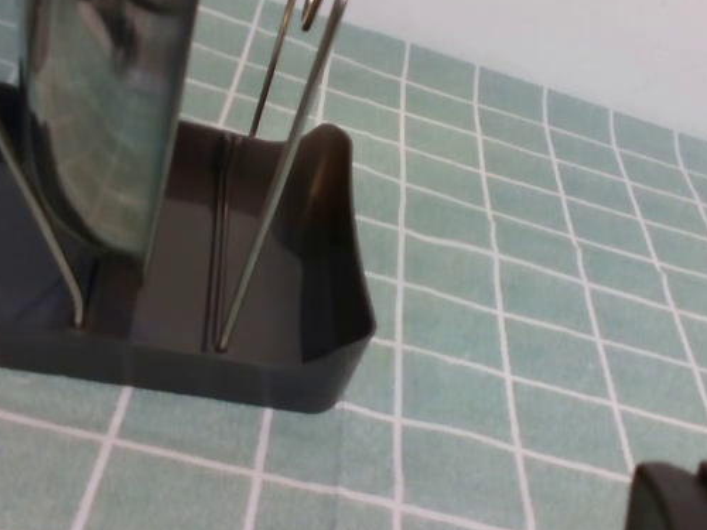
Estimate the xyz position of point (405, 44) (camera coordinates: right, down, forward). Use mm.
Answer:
(33, -141, 554)

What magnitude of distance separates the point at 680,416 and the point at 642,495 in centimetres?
29.0

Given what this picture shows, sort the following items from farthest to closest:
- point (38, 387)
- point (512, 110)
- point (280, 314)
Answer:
point (512, 110), point (280, 314), point (38, 387)

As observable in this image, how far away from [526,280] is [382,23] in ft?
0.73

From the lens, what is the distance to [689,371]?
40.4cm

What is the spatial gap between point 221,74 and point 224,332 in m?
0.20

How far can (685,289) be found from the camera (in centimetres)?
45.5

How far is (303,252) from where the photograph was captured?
373 mm

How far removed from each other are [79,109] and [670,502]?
0.583 ft

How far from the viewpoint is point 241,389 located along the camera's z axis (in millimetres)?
292

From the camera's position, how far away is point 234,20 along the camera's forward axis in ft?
1.64

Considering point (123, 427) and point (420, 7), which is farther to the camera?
point (420, 7)

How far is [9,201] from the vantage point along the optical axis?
1.110ft

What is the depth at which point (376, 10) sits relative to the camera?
547 millimetres

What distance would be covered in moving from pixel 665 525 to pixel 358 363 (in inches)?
8.19

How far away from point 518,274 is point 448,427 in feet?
0.38

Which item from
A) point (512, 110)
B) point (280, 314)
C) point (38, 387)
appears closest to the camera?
point (38, 387)

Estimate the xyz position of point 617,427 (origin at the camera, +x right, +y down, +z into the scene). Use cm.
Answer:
(11.0, 6.8, 35.8)

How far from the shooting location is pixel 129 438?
274 millimetres

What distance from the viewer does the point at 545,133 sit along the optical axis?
529 mm

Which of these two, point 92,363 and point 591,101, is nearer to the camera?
point 92,363

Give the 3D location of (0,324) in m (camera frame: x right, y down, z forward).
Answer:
(-0.108, 0.018, 0.265)
